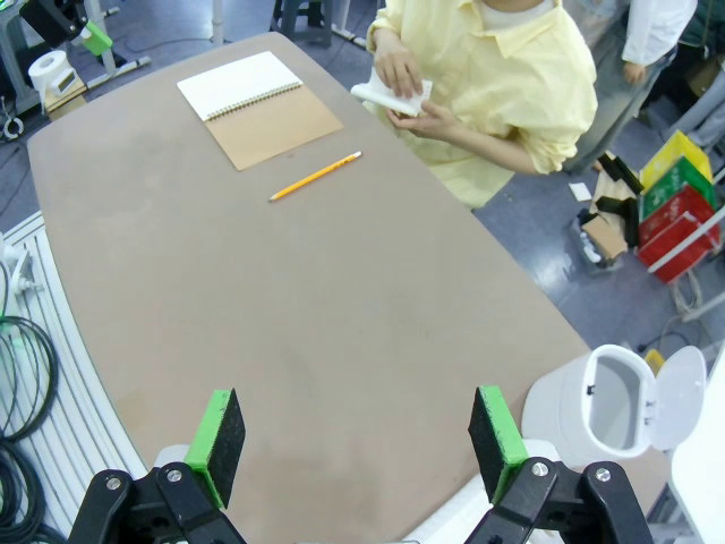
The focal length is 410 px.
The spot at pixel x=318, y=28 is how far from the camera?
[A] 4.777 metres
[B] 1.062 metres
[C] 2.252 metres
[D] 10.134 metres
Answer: [C] 2.252 metres
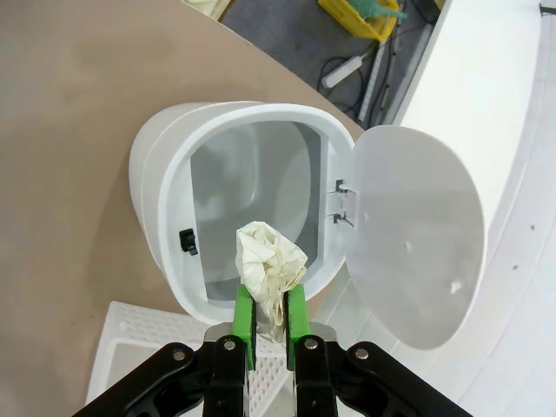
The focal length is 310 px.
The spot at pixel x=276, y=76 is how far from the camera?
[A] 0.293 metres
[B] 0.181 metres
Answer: [A] 0.293 metres
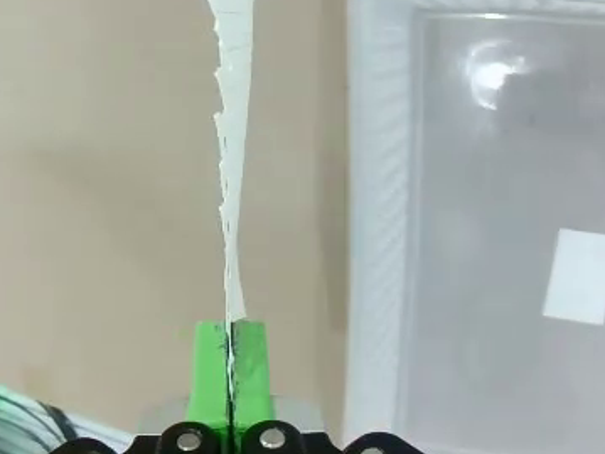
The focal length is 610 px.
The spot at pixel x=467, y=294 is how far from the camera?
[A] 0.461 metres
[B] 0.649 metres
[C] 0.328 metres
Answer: [C] 0.328 metres
